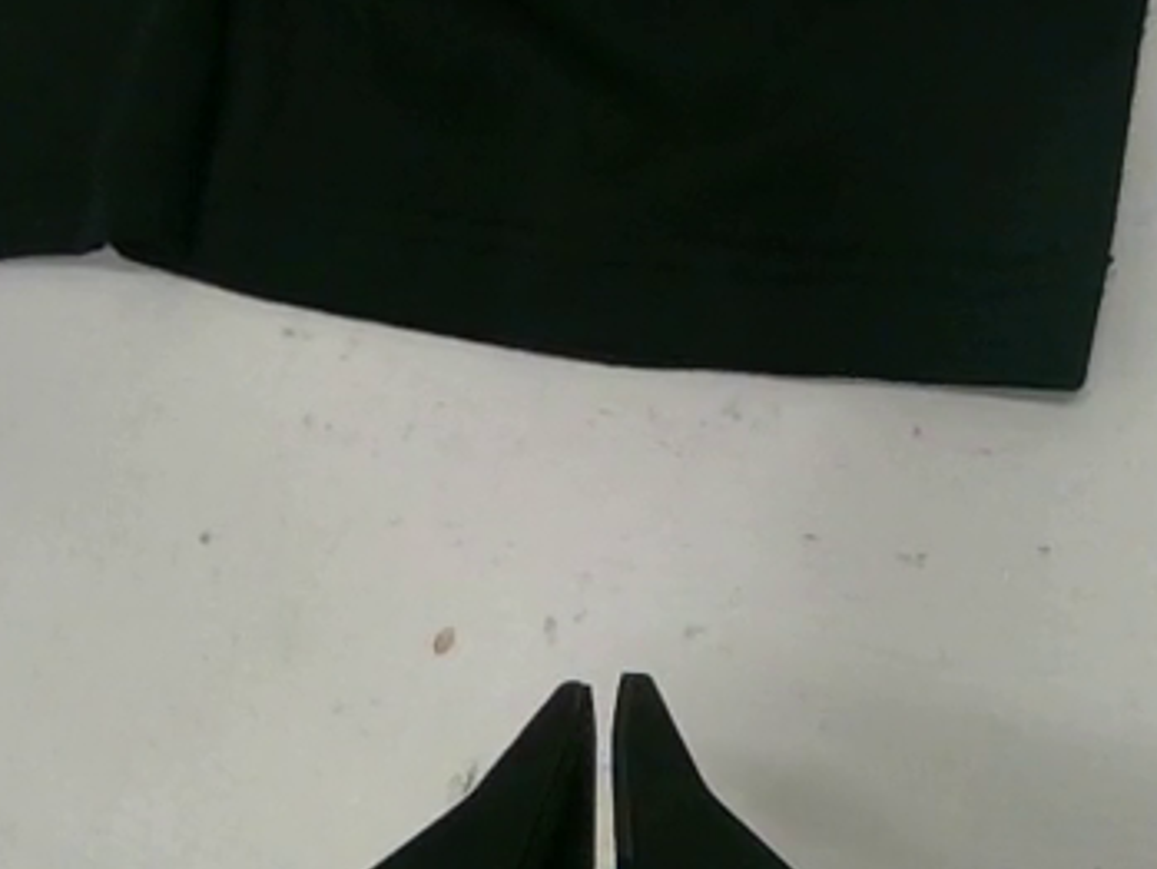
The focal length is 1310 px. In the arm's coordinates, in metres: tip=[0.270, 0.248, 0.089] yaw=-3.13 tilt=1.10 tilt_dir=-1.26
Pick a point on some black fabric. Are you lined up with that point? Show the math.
Black fabric: pixel (691, 48)
Where the gripper would land if it went straight down: (846, 713)
Error right in the picture ≈ -0.022 m
Error up in the picture ≈ 0.118 m
Picture right, in the arm's axes = (cos(yaw), sin(yaw)) = (cos(-3.13), sin(-3.13)) = (-1.000, -0.012)
Picture up, in the arm's axes = (-sin(yaw), cos(yaw)) = (0.012, -1.000)
Move = error right × picture right + error up × picture up = -0.022 × (-1.000, -0.012) + 0.118 × (0.012, -1.000) = (0.023, -0.118) m
Target = tip + move = (0.270, 0.248) + (0.023, -0.118) = (0.293, 0.130) m
Length of the move = √(0.023² + (-0.118)²) = 0.120 m
Lined up (within 0.02 m)? 0.120 ≥ 0.02, so no
